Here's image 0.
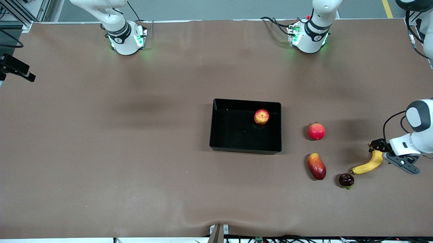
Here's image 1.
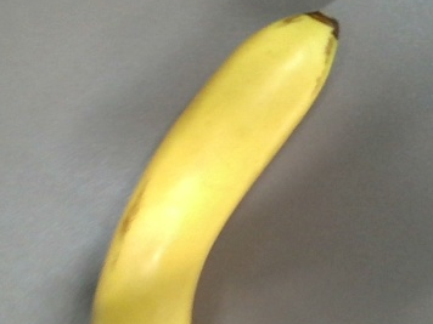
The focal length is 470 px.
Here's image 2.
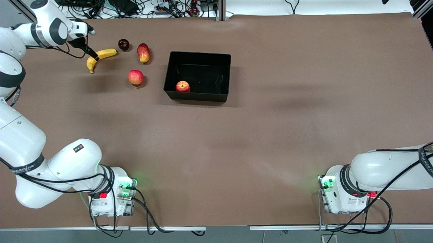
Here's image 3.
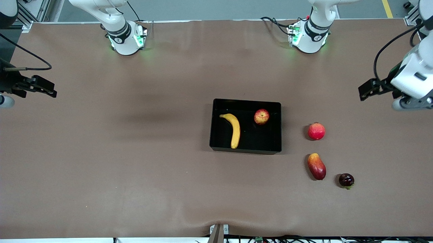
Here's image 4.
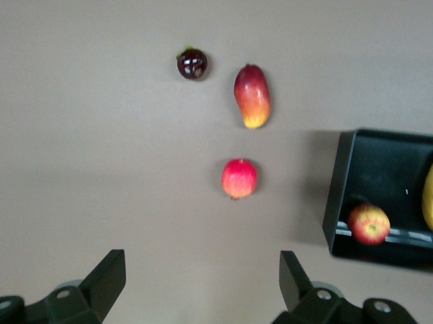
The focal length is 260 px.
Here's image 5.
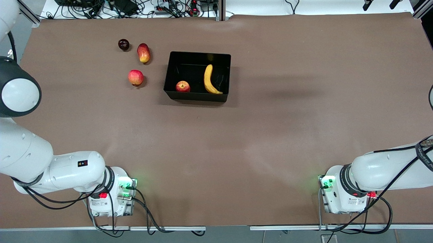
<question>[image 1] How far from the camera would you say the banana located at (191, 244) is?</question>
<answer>16.5 centimeters from the camera.</answer>
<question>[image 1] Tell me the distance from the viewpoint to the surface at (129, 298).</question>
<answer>Roughly 16.3 centimeters from the viewpoint.</answer>
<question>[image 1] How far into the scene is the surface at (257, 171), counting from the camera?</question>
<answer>Looks like 17.0 centimeters.</answer>
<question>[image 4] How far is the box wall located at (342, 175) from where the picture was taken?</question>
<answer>Depth: 47.5 centimeters.</answer>
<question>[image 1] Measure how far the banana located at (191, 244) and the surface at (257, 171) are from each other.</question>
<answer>Close to 3.5 centimeters.</answer>
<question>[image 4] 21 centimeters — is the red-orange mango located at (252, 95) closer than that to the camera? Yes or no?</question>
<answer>no</answer>
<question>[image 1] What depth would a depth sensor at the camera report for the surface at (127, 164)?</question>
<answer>It's roughly 20.0 centimeters from the lens.</answer>
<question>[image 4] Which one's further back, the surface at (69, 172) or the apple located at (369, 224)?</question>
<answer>Probably the surface at (69, 172).</answer>
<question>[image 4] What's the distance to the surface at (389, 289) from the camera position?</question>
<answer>Around 57.9 centimeters.</answer>
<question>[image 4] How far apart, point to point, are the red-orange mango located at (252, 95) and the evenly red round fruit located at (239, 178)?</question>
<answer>Around 16.1 centimeters.</answer>
